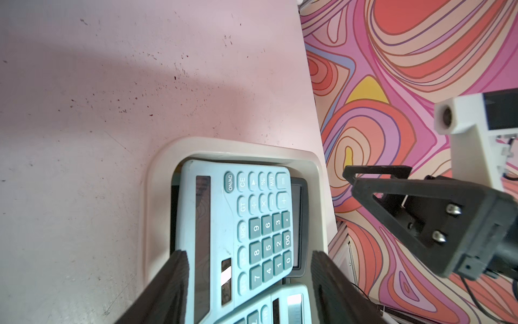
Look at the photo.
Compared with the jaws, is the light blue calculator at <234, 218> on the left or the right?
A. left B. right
A.

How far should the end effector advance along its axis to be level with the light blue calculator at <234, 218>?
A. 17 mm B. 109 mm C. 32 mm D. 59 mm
D.

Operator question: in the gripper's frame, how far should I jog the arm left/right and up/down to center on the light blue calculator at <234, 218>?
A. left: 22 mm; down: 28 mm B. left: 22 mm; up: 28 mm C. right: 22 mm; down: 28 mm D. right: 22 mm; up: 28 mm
A.

